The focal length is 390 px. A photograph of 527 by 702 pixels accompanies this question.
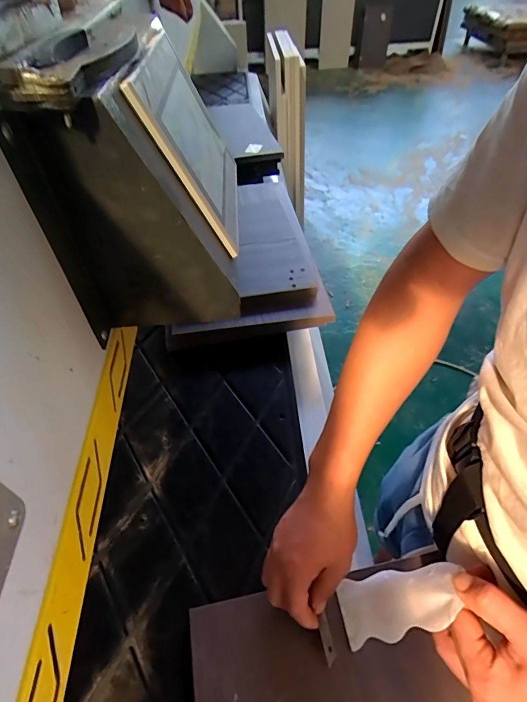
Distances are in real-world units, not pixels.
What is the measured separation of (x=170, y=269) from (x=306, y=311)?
0.443m

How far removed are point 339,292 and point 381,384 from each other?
1.841 metres

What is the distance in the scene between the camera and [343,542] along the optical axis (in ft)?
1.261

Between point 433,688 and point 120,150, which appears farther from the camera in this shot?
point 433,688

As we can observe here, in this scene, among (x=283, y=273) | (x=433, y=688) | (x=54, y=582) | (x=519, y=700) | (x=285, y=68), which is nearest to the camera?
(x=54, y=582)

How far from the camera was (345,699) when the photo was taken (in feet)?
1.236

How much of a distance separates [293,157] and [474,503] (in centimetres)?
180.0

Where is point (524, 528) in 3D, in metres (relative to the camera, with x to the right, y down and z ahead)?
(0.186, 0.127, 0.277)

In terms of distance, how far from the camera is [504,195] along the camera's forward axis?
11.46 inches

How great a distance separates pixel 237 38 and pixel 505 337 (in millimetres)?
2601

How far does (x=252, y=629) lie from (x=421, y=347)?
349mm

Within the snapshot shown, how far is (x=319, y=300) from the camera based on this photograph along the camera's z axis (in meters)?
0.736

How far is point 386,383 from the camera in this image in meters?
0.395

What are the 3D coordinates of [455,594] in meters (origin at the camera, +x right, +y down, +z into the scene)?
(0.159, 0.202, 0.322)

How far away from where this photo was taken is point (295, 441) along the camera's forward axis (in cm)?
59.3

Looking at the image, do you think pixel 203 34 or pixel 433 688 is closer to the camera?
pixel 433 688

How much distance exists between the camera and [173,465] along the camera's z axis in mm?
563

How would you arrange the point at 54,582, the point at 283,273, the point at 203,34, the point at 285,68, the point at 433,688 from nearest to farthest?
the point at 54,582
the point at 433,688
the point at 283,273
the point at 285,68
the point at 203,34

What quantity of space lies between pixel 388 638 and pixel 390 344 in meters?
0.275

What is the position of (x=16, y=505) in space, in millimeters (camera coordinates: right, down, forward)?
(-126, 79, 198)

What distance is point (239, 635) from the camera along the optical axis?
0.415 m

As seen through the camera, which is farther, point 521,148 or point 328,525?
point 328,525

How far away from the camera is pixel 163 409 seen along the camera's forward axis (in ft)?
2.090
